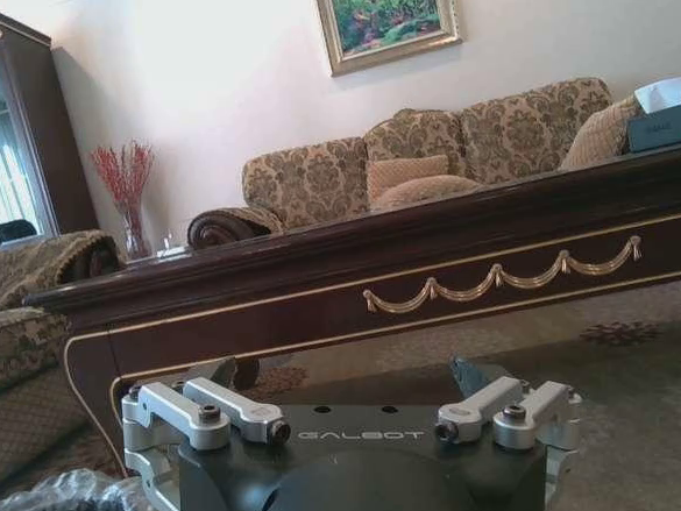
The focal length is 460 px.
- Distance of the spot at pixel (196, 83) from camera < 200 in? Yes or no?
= Yes.
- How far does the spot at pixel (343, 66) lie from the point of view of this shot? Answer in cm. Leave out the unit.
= 286.6
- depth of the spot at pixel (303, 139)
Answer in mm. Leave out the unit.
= 2943
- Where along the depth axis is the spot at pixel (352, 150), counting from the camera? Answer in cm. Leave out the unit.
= 264.3
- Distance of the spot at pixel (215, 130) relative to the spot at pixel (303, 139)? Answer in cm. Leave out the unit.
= 59.0
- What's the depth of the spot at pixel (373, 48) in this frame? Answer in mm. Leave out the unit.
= 2837
